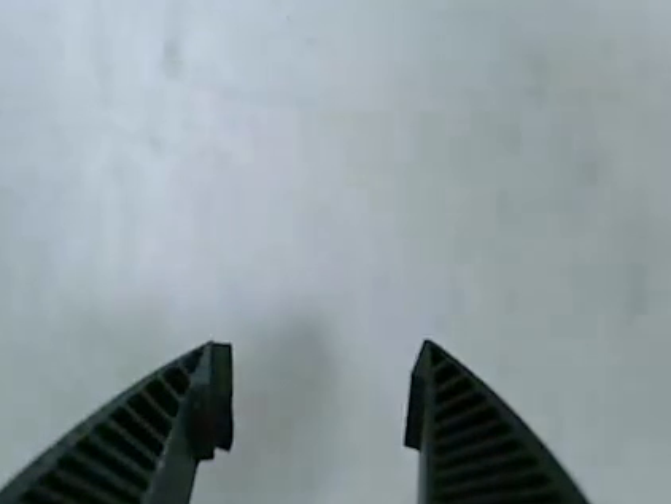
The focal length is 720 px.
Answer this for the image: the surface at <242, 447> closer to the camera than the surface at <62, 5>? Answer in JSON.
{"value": true}
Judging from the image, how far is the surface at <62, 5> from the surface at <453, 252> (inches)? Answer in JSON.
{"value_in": 4.9}
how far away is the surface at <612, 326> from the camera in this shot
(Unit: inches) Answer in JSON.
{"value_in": 6.2}
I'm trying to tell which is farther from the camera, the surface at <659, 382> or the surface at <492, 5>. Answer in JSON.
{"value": "surface at <492, 5>"}
